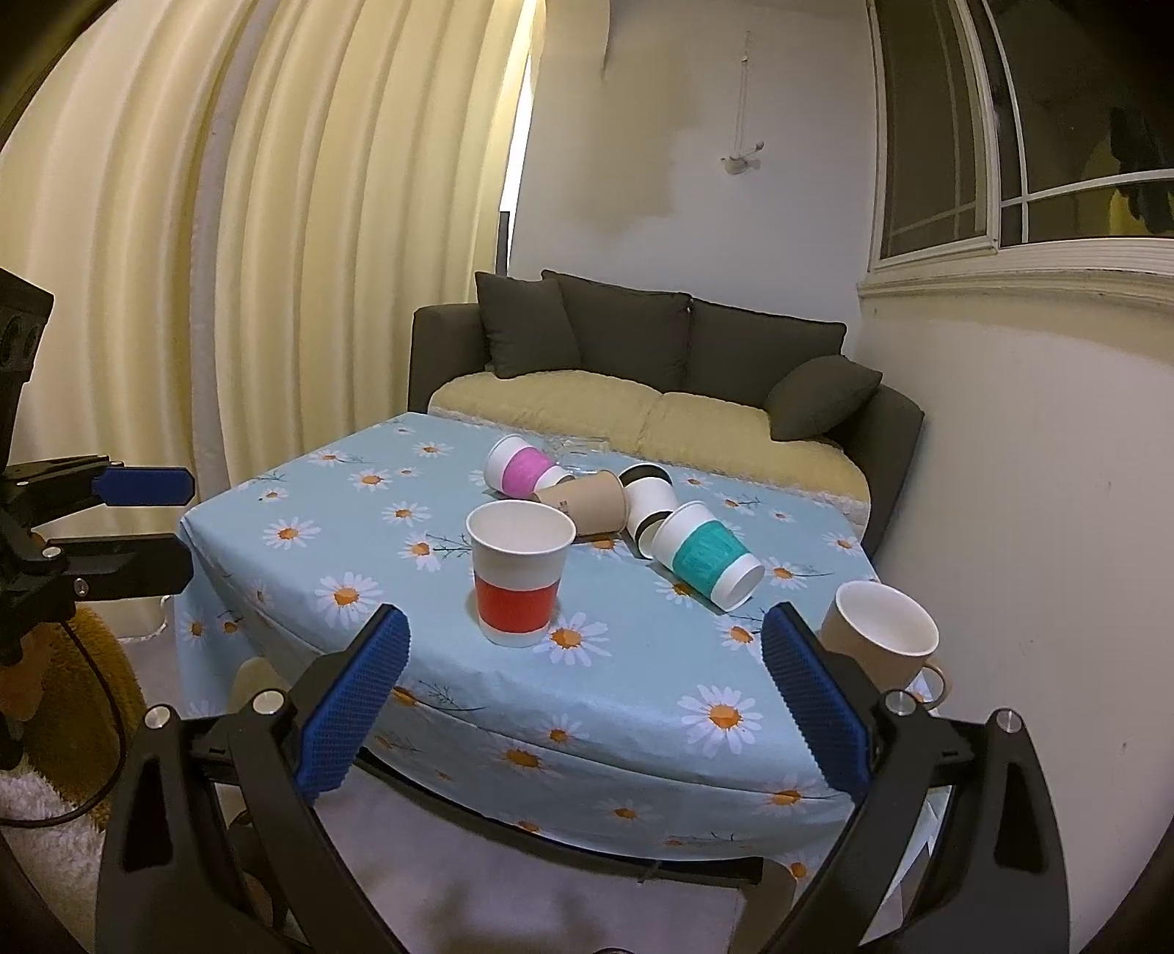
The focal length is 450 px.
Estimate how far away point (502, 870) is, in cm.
43.6
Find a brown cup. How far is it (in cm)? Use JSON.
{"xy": [593, 501], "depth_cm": 45.2}
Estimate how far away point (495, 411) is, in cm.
109.9
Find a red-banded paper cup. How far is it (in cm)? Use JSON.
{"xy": [519, 541], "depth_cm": 29.5}
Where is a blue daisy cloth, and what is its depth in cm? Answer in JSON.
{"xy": [642, 733], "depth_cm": 26.6}
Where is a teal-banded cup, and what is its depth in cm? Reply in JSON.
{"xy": [695, 544], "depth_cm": 39.1}
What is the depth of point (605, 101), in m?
1.299
